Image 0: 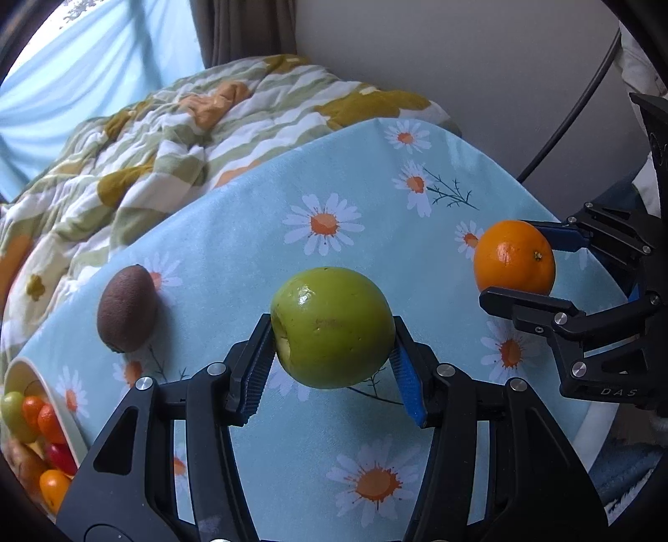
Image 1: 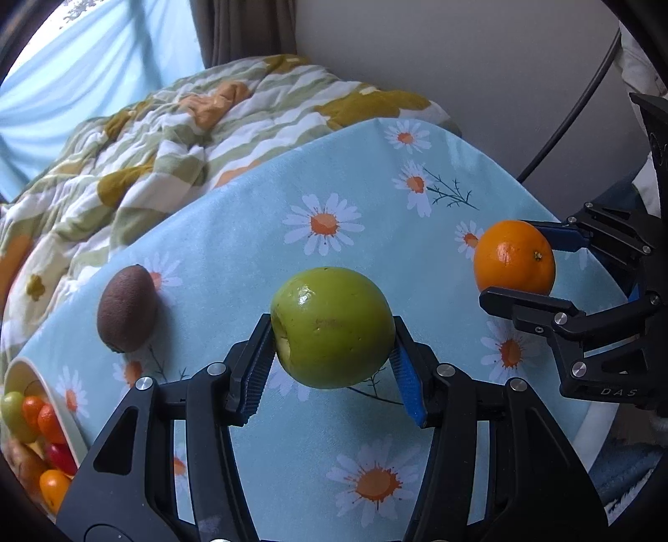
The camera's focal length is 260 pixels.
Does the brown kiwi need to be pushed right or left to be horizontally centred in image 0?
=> right
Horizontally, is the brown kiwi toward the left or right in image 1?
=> left
